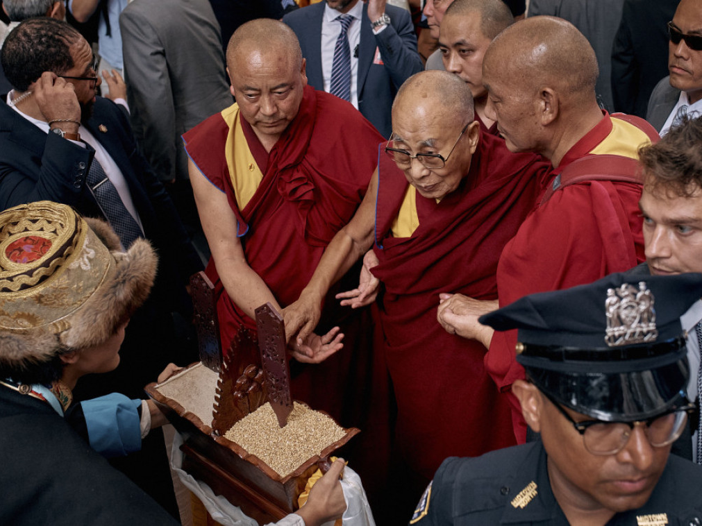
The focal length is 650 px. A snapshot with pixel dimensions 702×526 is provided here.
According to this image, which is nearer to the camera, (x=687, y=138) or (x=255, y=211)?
(x=687, y=138)

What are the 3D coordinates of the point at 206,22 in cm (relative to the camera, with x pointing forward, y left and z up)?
(420, 93, 155)

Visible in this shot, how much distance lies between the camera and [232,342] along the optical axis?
2.13m

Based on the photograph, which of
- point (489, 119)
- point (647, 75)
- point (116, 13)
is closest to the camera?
point (489, 119)

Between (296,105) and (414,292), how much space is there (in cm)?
85

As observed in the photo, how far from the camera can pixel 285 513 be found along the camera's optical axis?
1.92m

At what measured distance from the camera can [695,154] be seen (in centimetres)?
139

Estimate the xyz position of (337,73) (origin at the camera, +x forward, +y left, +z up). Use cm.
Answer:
(400, 9, 116)

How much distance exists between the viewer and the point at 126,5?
4.77 metres

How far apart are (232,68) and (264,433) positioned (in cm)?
133

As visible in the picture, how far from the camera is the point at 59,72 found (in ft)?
8.80

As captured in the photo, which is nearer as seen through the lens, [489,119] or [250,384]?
[250,384]

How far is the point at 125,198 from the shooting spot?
2.98 m

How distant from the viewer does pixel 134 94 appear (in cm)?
405

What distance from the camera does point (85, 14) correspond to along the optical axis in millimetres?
4609

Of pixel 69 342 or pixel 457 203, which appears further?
pixel 457 203

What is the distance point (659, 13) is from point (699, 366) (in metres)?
2.89

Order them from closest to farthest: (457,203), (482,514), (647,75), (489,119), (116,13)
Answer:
(482,514) < (457,203) < (489,119) < (647,75) < (116,13)

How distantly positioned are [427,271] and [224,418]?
88 centimetres

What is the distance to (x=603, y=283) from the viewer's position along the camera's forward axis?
111cm

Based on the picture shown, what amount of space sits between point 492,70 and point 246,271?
1.24 metres

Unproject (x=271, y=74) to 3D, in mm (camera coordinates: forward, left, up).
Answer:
(2374, 291, 686)

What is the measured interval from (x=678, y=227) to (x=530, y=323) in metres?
0.59
